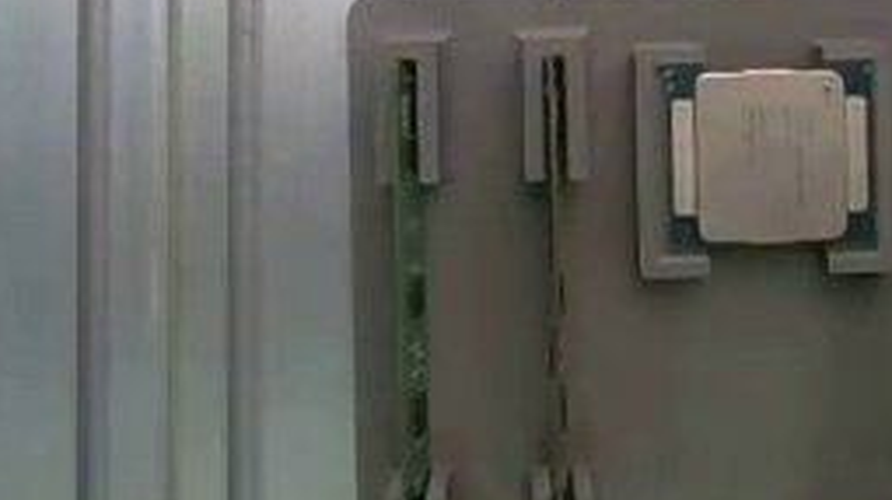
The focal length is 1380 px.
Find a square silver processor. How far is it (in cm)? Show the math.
Position in the image: (764, 124)
Endpoints: (769, 71), (769, 243)
Size in pixels = 243 - 71 = 172 px
True size ≈ 4.3 cm
Distance from the camera = focal length * true size / size in pixels = 1380 * 4.3 / 172 = 34.5 cm
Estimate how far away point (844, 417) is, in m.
0.35
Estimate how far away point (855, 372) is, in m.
0.36
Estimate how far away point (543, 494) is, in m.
0.34
